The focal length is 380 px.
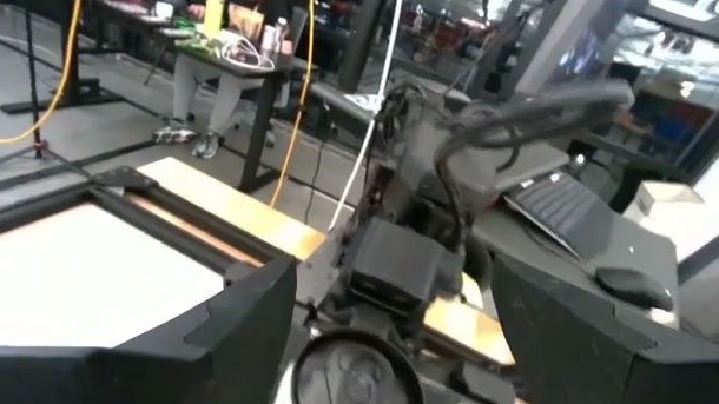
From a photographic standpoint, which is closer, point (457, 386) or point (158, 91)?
point (457, 386)

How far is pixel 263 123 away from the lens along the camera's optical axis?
6.685 ft

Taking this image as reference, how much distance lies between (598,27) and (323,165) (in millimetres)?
2325

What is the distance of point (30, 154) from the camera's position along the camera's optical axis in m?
1.85

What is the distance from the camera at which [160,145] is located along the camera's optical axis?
2353mm

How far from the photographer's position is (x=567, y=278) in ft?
1.96

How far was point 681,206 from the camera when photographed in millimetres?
2388

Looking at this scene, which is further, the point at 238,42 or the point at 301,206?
the point at 301,206

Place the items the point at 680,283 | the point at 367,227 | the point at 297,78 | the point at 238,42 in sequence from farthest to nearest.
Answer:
the point at 297,78 → the point at 238,42 → the point at 680,283 → the point at 367,227

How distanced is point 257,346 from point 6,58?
12.264ft

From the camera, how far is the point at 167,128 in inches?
100.12

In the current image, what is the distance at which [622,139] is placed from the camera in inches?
122.01

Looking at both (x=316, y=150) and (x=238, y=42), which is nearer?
(x=238, y=42)

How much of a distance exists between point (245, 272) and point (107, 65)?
12.350ft

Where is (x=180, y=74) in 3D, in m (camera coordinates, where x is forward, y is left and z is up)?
(2.514, 1.189, 0.847)

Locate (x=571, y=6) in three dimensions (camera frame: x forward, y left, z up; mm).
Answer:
(527, -293, 272)

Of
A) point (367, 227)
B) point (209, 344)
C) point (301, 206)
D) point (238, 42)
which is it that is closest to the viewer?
point (209, 344)

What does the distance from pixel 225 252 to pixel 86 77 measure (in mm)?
2926

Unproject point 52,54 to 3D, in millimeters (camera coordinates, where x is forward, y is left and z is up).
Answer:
(2928, 2397, 1149)

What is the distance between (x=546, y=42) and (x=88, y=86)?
2942 millimetres

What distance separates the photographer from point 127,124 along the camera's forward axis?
2441mm

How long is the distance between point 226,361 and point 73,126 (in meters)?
2.73

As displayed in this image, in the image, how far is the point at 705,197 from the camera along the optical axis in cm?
257.2
